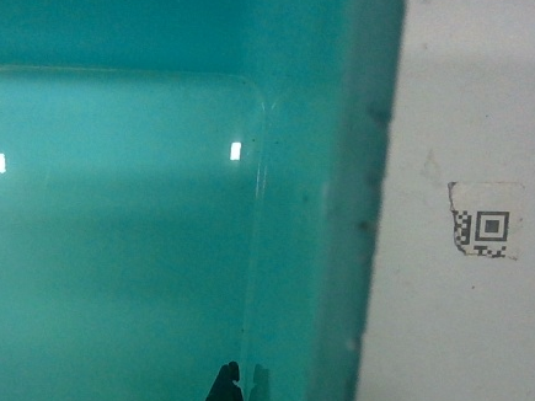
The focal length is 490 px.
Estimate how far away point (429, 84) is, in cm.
12.6
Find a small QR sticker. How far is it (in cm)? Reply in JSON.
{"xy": [486, 209], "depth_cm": 12.6}
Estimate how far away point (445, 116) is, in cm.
12.6
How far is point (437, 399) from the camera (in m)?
0.130
